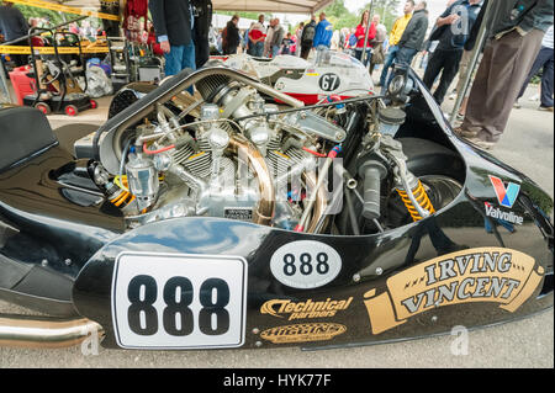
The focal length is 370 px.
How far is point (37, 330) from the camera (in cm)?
107.4
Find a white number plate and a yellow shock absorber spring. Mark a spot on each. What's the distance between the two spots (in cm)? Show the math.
White number plate: pixel (179, 301), depth ≈ 102.4 cm
Yellow shock absorber spring: pixel (419, 200), depth ≈ 109.0 cm
Difference in the image plane ≈ 75.3 cm
Depth difference = 109.0 - 102.4 = 6.6 cm
Straight-line distance = √(difference in the image plane² + depth difference²) = √(75.3² + 6.6²) = 75.6 cm
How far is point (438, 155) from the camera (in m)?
1.26
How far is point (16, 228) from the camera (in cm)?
118.9
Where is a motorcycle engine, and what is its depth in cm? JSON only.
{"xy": [223, 159], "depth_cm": 125.1}
